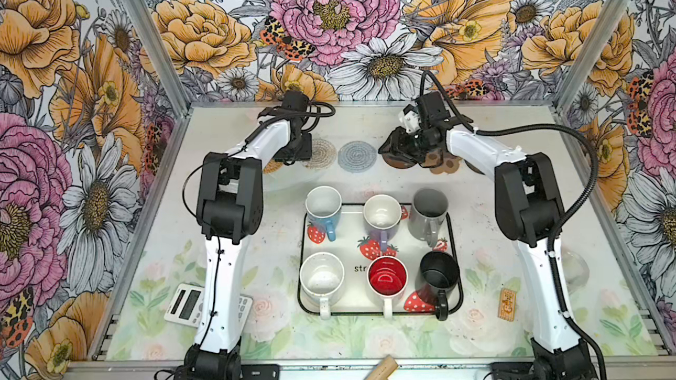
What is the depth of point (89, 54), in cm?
84.9
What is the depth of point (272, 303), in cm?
85.4
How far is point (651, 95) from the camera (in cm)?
91.6
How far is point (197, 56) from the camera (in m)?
1.158
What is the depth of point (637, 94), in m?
0.956
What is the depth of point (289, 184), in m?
1.069
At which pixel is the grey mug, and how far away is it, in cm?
(429, 204), 90.8 cm
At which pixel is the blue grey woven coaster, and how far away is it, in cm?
(354, 156), 110.9 cm
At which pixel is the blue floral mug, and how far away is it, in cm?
(323, 203), 94.2 cm
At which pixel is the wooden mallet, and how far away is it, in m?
(388, 366), 0.759 m
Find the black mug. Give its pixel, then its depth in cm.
(440, 270), 88.0 cm
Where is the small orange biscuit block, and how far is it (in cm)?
(507, 310), 83.1 cm
